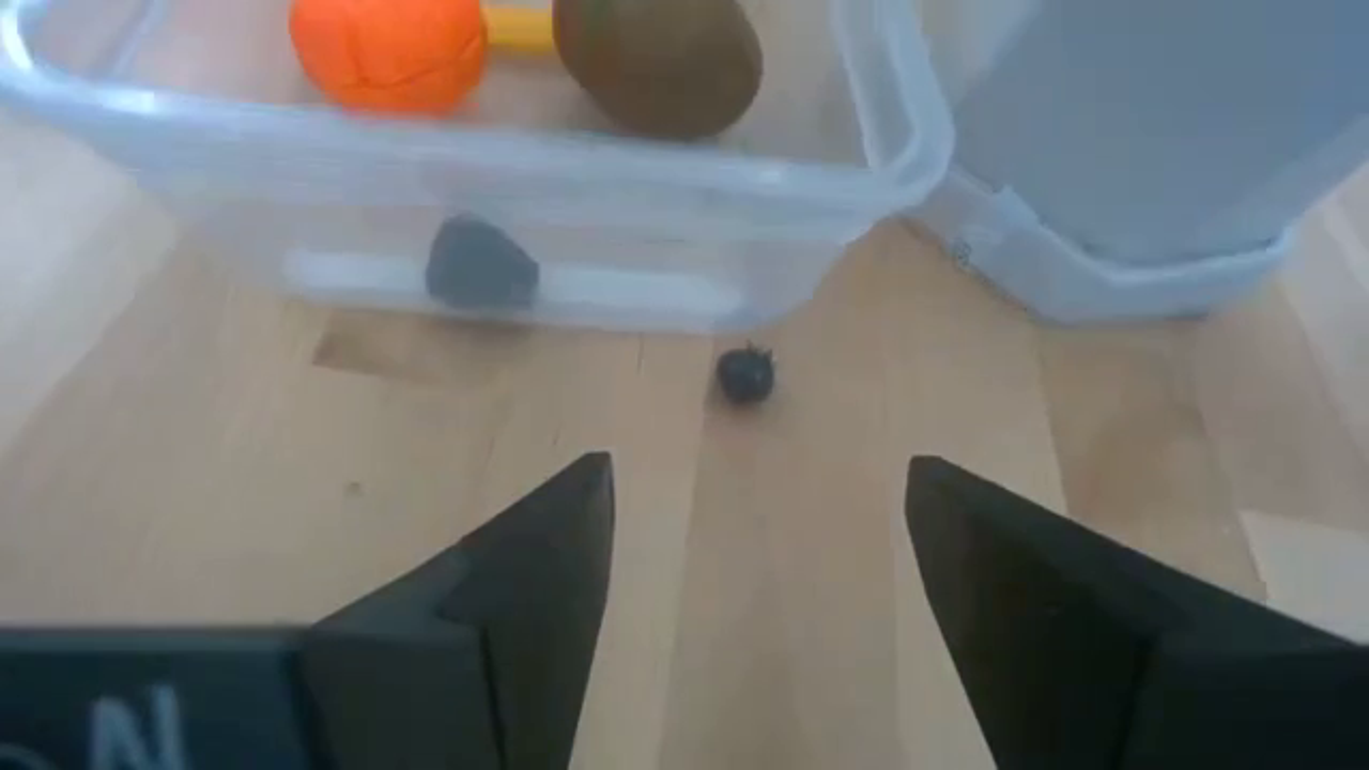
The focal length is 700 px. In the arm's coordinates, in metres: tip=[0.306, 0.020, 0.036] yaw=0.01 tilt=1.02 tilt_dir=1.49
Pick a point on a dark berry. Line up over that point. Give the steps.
Dark berry: at (749, 362)
Going straight down, the gripper lands at: (703, 601)
Error right in the image ≈ 0.012 m
Error up in the image ≈ 0.060 m
Image right, in the arm's axes = (cos(yaw), sin(yaw)) = (cos(0.01), sin(0.01)) = (1.000, 0.010)
Image up, in the arm's axes = (-sin(yaw), cos(yaw)) = (-0.010, 1.000)
Move = error right × image right + error up × image up = 0.012 × (1.000, 0.010) + 0.060 × (-0.010, 1.000) = (0.011, 0.060) m
Target = tip + move = (0.306, 0.020) + (0.011, 0.060) = (0.317, 0.080) m
Length of the move = √(0.011² + 0.060²) = 0.061 m
Lined up before the move (within 0.02 m)? 0.061 ≥ 0.02, so no
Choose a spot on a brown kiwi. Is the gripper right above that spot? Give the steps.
Brown kiwi: at (657, 54)
Going straight down, the gripper lands at: (703, 601)
Error right in the image ≈ -0.020 m
Error up in the image ≈ 0.133 m
Image right, in the arm's axes = (cos(yaw), sin(yaw)) = (cos(0.01), sin(0.01)) = (1.000, 0.010)
Image up, in the arm's axes = (-sin(yaw), cos(yaw)) = (-0.010, 1.000)
Move = error right × image right + error up × image up = -0.020 × (1.000, 0.010) + 0.133 × (-0.010, 1.000) = (-0.021, 0.133) m
Target = tip + move = (0.306, 0.020) + (-0.021, 0.133) = (0.285, 0.153) m
Length of the move = √((-0.021)² + 0.133²) = 0.135 m
Lined up (within 0.02 m)? 0.135 ≥ 0.02, so no
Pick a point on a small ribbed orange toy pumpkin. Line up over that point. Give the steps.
Small ribbed orange toy pumpkin: at (392, 52)
Going straight down, the gripper lands at: (703, 601)
Error right in the image ≈ -0.087 m
Error up in the image ≈ 0.124 m
Image right, in the arm's axes = (cos(yaw), sin(yaw)) = (cos(0.01), sin(0.01)) = (1.000, 0.010)
Image up, in the arm's axes = (-sin(yaw), cos(yaw)) = (-0.010, 1.000)
Move = error right × image right + error up × image up = -0.087 × (1.000, 0.010) + 0.124 × (-0.010, 1.000) = (-0.088, 0.123) m
Target = tip + move = (0.306, 0.020) + (-0.088, 0.123) = (0.218, 0.143) m
Length of the move = √((-0.088)² + 0.123²) = 0.151 m
Lined up before the move (within 0.02 m)? 0.151 ≥ 0.02, so no
